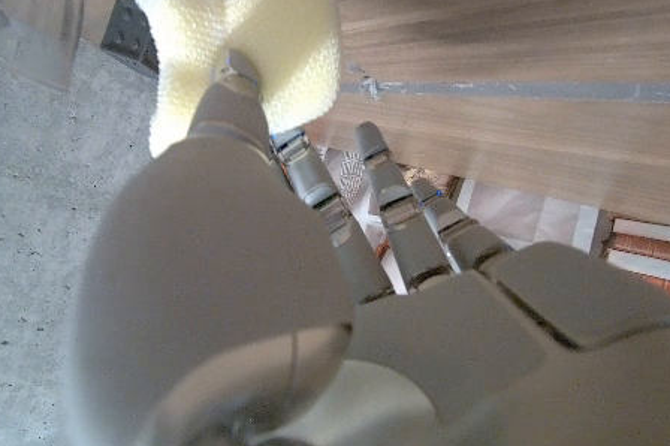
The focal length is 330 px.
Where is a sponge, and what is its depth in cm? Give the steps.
Location: (249, 33)
Opposite edges: (161, 60), (339, 27)
Size in pixels = sqrt((339 - 161)**2 + (60 - 27)**2) = 181 px
Actual size ~ 6.9 cm
Depth = focal length * actual size / size in pixels = 330 * 6.9 / 181 = 12.6 cm
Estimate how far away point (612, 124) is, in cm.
20.7
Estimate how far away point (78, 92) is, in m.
0.675
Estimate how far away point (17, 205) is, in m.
0.652
